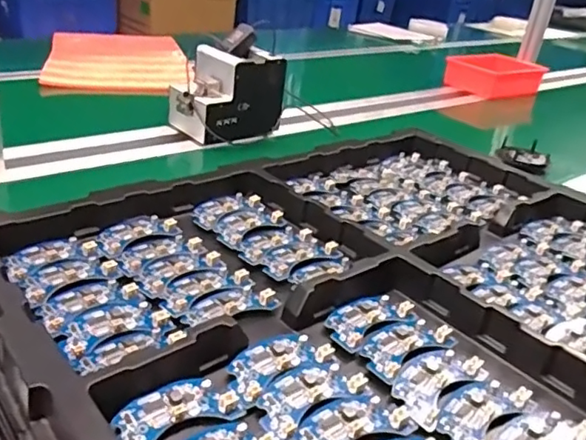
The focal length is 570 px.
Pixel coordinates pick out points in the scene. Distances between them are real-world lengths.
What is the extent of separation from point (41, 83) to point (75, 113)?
109mm

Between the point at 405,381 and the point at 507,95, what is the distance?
4.482 feet

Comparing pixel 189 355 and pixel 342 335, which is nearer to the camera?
pixel 189 355

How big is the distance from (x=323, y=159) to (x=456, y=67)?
115.6cm

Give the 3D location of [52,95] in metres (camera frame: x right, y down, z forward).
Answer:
(-0.513, -0.266, 1.193)

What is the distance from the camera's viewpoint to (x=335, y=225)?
1.441ft

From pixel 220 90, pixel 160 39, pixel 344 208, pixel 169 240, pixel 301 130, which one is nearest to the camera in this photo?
pixel 169 240

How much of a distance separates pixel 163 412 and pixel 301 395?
7.1 cm

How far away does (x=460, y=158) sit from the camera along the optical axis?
2.010 feet

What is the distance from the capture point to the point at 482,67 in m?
1.551

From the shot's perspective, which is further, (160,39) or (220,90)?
(160,39)

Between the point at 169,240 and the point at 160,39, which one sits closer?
the point at 169,240

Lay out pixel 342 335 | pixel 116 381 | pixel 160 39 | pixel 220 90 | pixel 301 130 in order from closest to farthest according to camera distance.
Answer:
pixel 116 381 → pixel 342 335 → pixel 220 90 → pixel 301 130 → pixel 160 39

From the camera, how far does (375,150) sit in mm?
597

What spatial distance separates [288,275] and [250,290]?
36 millimetres

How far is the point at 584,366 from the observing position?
0.322 metres

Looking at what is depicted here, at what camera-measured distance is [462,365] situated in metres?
0.331

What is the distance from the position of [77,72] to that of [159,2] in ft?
4.725

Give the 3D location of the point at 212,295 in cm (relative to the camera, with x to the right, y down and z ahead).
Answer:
(-5.1, 4.8, 35.9)

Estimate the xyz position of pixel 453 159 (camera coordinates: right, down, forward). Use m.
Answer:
(0.168, -0.063, 0.616)

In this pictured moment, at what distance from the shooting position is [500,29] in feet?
8.496

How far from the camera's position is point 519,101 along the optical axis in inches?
63.35

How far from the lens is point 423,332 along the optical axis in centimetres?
35.4
